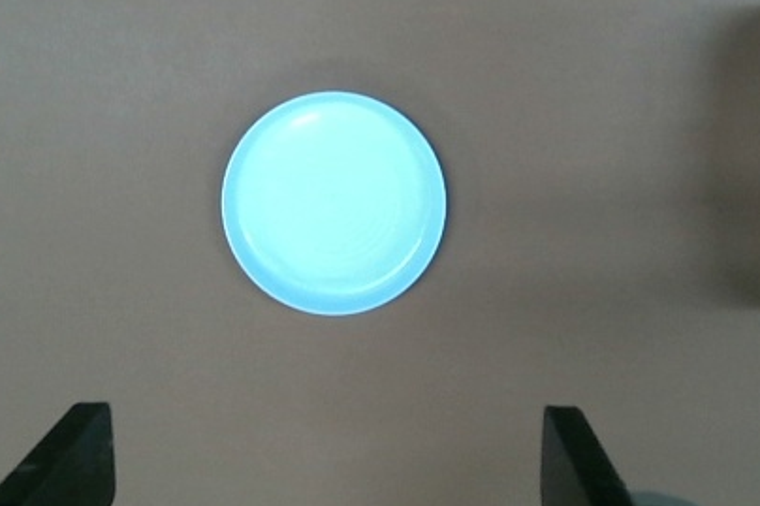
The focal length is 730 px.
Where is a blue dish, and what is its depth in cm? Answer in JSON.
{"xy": [333, 205], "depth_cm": 61.6}
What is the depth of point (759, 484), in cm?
63.3
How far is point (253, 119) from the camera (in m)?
0.614
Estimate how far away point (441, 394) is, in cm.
63.1
